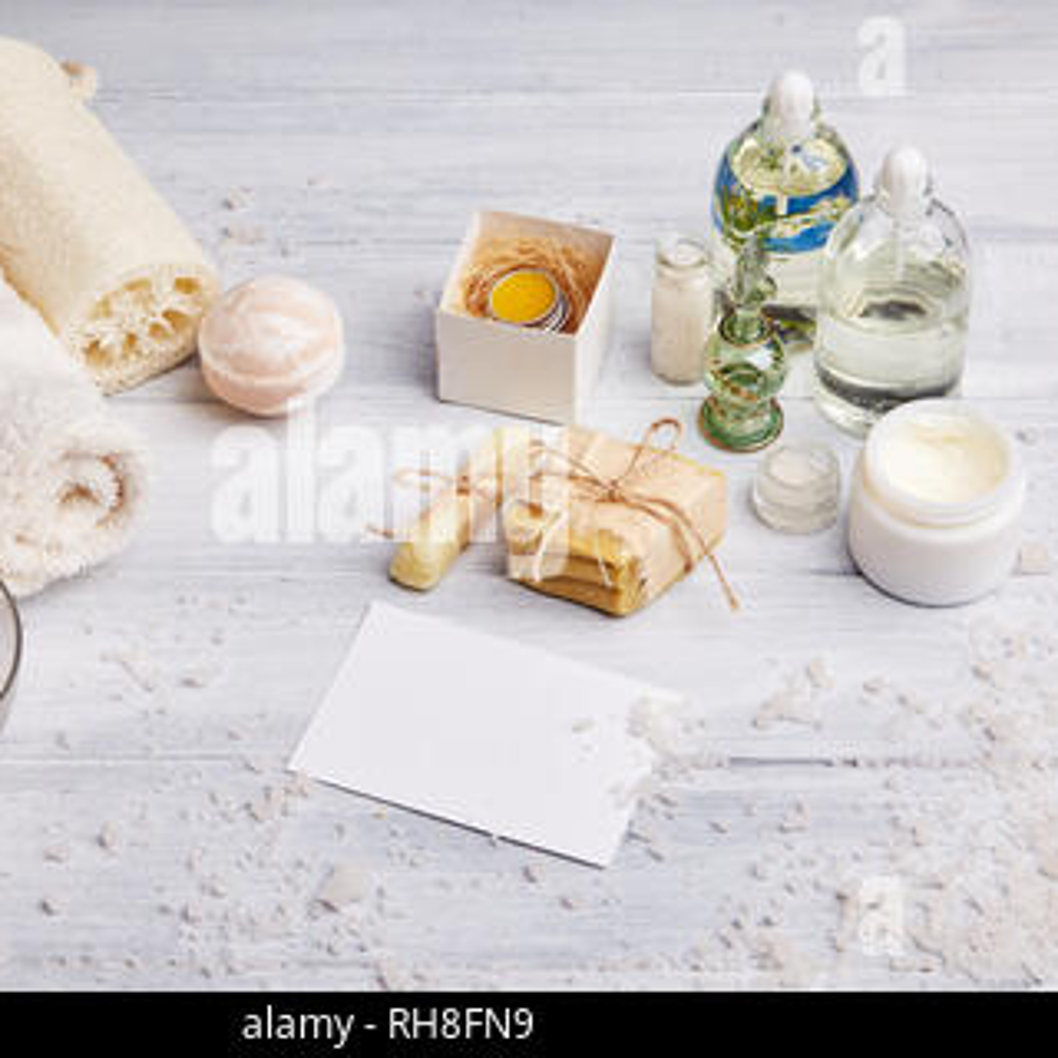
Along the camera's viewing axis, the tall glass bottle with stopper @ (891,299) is 1250 mm out.
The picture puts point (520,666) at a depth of 1194 mm.
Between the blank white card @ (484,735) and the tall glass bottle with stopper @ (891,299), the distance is 262 mm.
